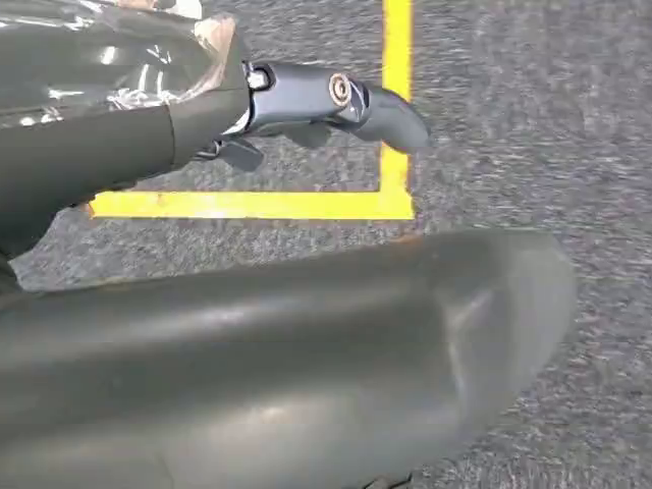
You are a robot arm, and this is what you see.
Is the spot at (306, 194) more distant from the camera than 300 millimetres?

yes

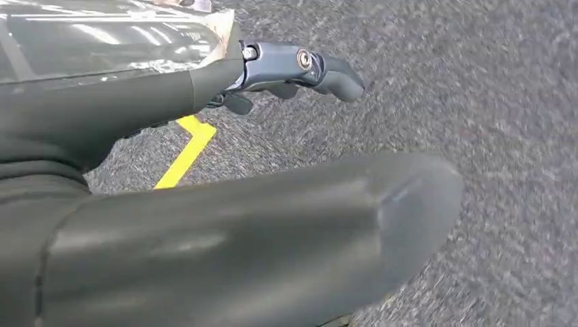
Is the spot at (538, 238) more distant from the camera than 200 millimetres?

yes

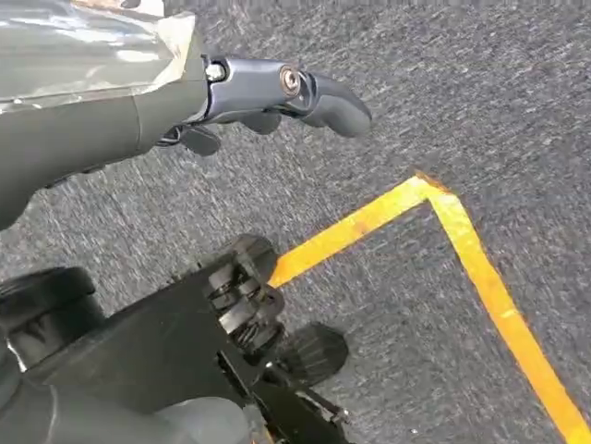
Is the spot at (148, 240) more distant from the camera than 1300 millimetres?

no

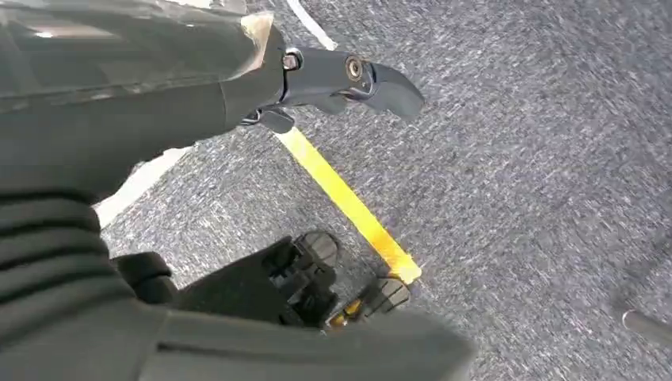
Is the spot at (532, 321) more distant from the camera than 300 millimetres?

yes

